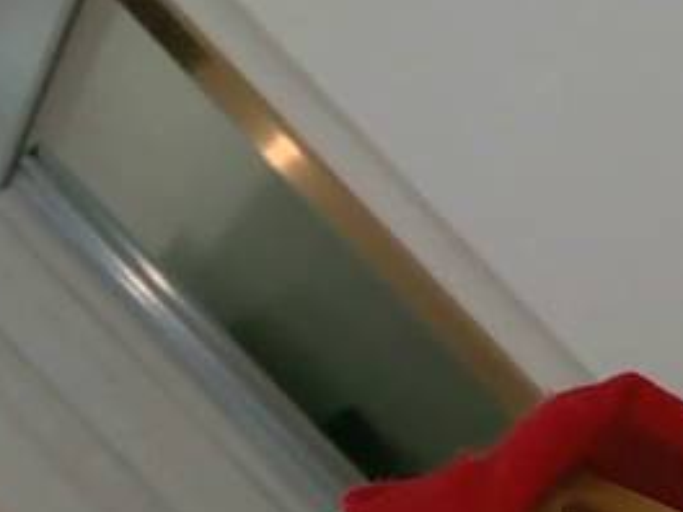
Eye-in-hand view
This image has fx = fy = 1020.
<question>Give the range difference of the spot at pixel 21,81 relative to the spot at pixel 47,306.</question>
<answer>268.6 cm</answer>
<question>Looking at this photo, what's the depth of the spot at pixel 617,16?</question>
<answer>62.9 cm</answer>
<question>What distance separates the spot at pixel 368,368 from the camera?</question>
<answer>379.9 cm</answer>
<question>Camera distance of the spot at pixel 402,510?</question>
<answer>7.8 cm</answer>
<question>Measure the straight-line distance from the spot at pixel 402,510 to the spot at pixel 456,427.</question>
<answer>368.9 cm</answer>
